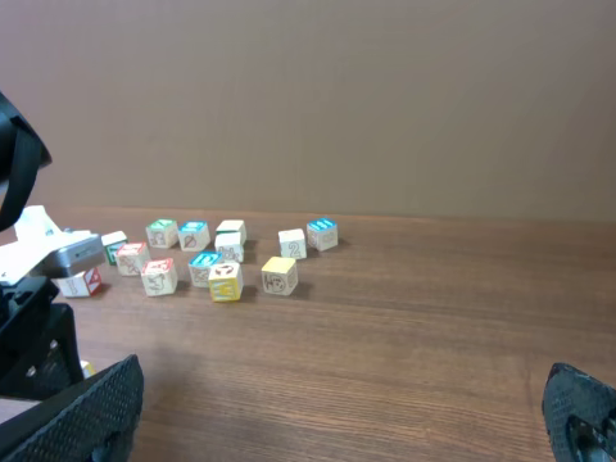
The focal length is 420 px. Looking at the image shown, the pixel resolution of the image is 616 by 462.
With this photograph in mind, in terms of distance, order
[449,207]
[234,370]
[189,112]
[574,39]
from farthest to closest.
[189,112] → [449,207] → [574,39] → [234,370]

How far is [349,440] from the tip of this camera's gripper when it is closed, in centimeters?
22.4

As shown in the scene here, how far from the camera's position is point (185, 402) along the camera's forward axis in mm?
336

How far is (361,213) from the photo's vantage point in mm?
643

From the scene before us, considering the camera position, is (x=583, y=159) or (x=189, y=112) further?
(x=189, y=112)

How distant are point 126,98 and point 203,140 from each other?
0.440ft

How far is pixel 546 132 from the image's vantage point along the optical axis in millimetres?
519

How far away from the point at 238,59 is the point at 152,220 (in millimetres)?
291

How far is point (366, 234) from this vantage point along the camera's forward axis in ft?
1.898

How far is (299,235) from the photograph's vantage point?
52.3cm

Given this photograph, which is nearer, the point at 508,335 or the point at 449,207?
the point at 508,335

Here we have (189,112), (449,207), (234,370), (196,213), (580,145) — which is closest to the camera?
(234,370)

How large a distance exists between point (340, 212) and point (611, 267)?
36.8 cm

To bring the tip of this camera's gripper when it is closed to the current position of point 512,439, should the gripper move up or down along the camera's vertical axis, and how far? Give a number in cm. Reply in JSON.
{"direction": "down", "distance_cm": 10.9}

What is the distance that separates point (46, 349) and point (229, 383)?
0.132m

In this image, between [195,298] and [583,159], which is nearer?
[195,298]

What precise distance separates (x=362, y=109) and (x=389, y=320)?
0.309 meters

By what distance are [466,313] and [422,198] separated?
247 mm

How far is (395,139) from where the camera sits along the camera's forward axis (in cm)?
58.0

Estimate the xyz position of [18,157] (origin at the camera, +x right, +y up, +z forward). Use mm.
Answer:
(-168, 43, 257)

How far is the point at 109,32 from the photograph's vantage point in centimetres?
62.4

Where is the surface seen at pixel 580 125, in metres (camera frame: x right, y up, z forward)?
(0.351, 0.137, 0.503)

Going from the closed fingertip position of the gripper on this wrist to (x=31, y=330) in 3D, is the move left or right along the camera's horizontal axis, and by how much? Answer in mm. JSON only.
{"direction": "left", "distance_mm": 181}

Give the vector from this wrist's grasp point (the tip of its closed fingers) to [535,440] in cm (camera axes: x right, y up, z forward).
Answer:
(14.7, -10.9, 17.5)

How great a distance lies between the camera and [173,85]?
0.635 meters

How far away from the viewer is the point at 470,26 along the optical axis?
493 mm

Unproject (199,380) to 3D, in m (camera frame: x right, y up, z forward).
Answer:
(-0.090, -0.125, 0.357)
